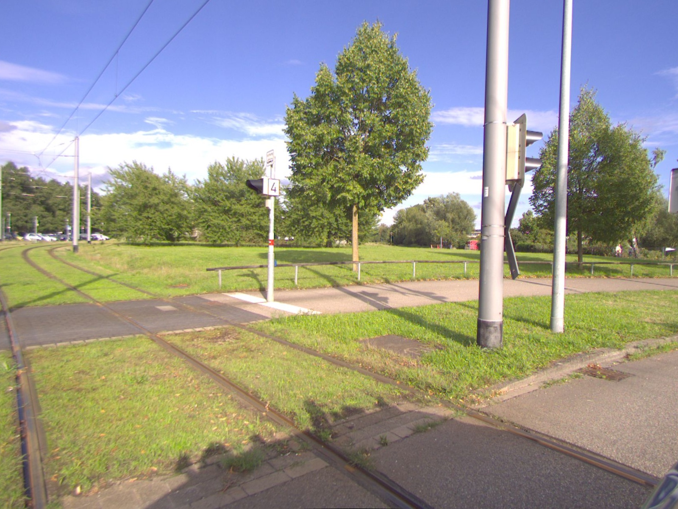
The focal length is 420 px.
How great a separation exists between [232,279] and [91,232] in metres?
48.7

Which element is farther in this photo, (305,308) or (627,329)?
(305,308)

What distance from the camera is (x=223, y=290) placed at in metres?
12.0

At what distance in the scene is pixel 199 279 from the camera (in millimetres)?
14710

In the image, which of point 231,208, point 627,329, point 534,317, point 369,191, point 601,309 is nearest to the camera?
point 627,329

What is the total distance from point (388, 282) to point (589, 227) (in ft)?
42.7

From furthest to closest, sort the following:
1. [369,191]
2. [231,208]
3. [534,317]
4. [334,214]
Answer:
[231,208]
[334,214]
[369,191]
[534,317]

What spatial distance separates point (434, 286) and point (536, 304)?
4.38 metres

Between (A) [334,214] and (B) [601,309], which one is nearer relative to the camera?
(B) [601,309]

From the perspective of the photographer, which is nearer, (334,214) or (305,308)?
(305,308)

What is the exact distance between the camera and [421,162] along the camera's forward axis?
719 inches

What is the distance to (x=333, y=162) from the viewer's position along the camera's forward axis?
16.6m

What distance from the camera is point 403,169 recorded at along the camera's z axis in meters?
16.5

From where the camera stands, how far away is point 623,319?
7615mm

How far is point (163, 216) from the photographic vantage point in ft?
149

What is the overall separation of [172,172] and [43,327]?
142 ft

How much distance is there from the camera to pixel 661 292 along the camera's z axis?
42.2ft

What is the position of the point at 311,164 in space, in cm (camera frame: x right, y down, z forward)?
(-104, -331, 1615)

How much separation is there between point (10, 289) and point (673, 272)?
26.3m

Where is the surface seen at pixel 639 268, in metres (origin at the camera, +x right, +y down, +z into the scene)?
(15.79, 0.72, 21.54)

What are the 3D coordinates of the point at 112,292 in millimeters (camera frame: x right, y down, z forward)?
(-6109, 977, 11600)

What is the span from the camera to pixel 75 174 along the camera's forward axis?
111 feet

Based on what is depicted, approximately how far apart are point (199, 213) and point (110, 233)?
880 cm
